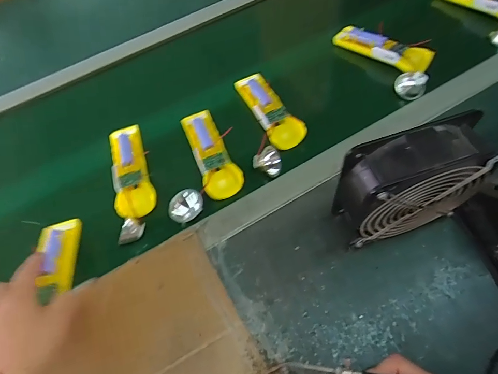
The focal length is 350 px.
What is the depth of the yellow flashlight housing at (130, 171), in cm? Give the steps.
Opposite edges: (130, 125), (137, 218)
Real size ≈ 13.8 cm
Size in the image = sqrt((137 - 130)^2 + (218 - 125)^2) = 93 px
Distance from the camera = focal length * real size / size in the image = 350 * 13.8 / 93 = 51.9 cm
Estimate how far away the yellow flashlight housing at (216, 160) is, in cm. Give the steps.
Opposite edges: (197, 112), (229, 197)
Real size ≈ 13.6 cm
Size in the image = sqrt((229 - 197)^2 + (197 - 112)^2) = 91 px
Distance from the camera = focal length * real size / size in the image = 350 * 13.6 / 91 = 52.3 cm
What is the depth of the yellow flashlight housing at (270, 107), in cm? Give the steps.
Opposite edges: (250, 75), (296, 146)
Real size ≈ 13.2 cm
Size in the image = sqrt((296 - 250)^2 + (146 - 75)^2) = 85 px
Distance from the camera = focal length * real size / size in the image = 350 * 13.2 / 85 = 54.4 cm
